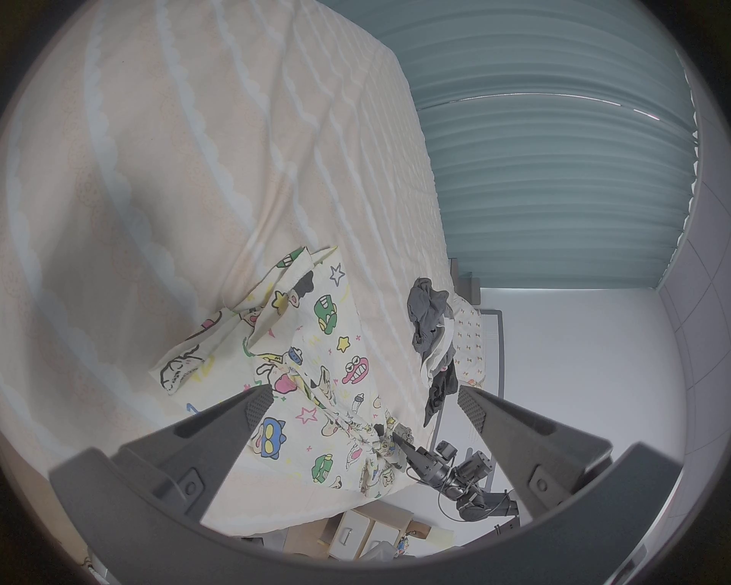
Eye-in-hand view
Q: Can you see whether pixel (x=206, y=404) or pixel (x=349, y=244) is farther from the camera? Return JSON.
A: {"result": "pixel (x=349, y=244)"}
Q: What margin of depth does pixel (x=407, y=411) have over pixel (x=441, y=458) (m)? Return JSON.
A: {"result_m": 0.256}
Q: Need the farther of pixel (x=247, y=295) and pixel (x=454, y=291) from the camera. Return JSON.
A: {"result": "pixel (x=454, y=291)"}
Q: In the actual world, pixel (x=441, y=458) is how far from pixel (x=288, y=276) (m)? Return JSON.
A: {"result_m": 0.454}
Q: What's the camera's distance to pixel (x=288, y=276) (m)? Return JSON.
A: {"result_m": 0.186}
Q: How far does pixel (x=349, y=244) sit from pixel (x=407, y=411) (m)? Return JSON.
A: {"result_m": 0.564}
